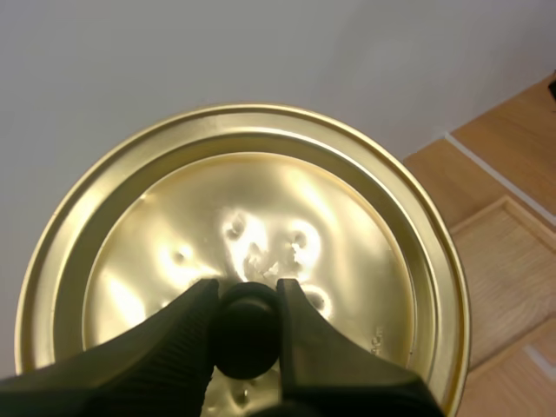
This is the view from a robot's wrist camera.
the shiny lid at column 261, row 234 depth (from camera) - 5.9 in.
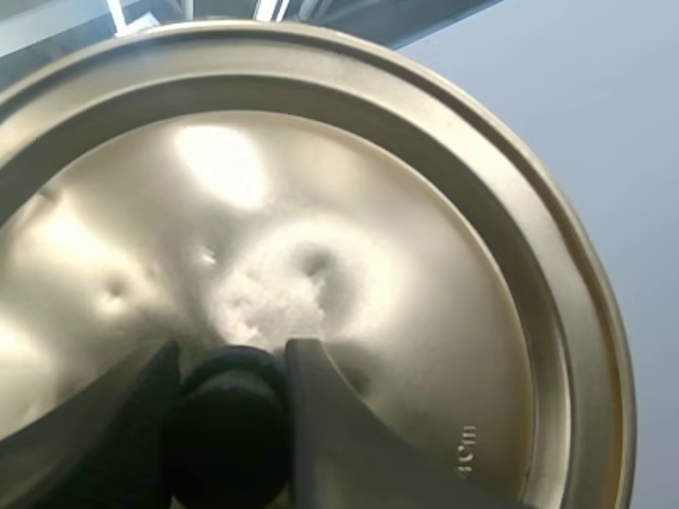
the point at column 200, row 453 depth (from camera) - 4.6 in.
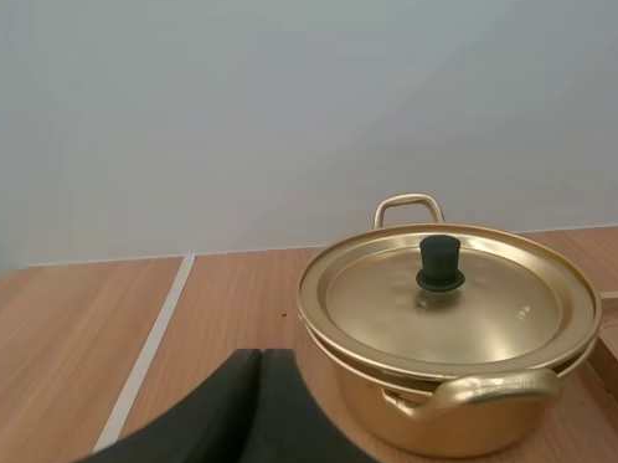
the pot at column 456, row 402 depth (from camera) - 8.0 in.
